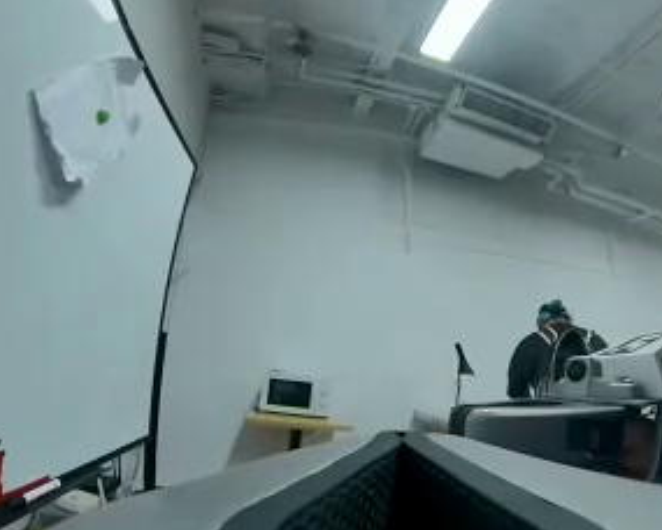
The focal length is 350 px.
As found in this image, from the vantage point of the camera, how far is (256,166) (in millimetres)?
2699

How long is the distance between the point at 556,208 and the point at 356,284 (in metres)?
2.315

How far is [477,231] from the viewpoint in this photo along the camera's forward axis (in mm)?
2927

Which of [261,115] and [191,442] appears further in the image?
[261,115]

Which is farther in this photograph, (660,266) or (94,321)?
(660,266)

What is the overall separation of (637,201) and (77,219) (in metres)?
4.376

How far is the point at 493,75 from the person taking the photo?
7.786ft

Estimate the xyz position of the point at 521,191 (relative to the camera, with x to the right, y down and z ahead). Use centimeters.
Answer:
(186.8, -73.4, 310.1)

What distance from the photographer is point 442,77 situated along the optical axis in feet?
7.763

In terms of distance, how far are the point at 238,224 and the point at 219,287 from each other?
475 millimetres

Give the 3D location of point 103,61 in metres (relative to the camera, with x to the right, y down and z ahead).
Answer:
(-0.428, -0.361, 0.551)

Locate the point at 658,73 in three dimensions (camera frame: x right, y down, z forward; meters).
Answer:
(2.507, -1.542, 1.807)

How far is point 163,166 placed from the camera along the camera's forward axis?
0.915 metres

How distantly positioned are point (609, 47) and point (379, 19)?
1.708 metres

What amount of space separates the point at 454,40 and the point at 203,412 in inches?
109.37

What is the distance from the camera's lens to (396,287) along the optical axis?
270.2cm

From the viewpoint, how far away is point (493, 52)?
215.5 cm

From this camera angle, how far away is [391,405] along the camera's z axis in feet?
8.238

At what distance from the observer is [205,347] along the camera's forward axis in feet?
7.820

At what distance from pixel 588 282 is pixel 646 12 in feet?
8.459

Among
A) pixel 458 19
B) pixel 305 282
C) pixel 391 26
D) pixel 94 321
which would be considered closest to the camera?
pixel 94 321

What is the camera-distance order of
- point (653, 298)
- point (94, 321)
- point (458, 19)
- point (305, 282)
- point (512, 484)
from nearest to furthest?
1. point (512, 484)
2. point (94, 321)
3. point (458, 19)
4. point (305, 282)
5. point (653, 298)

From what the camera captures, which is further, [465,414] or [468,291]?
[468,291]
